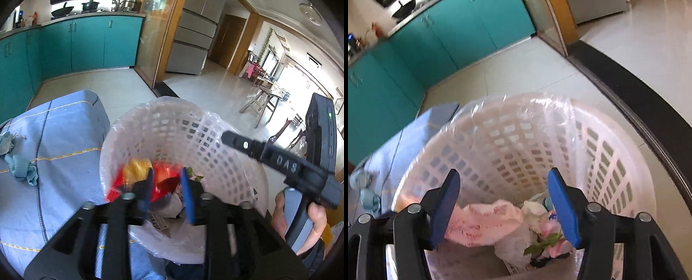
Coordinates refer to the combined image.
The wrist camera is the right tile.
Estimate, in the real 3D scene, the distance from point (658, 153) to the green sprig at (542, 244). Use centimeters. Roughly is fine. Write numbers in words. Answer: Fifty-seven centimetres
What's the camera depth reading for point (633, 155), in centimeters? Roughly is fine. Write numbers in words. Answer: Thirteen centimetres
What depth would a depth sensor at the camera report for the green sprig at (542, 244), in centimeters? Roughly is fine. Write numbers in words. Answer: Twenty-three centimetres
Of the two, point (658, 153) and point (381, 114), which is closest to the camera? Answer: Point (658, 153)
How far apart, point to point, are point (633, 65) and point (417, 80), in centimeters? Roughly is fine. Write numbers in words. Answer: One hundred eighty-eight centimetres
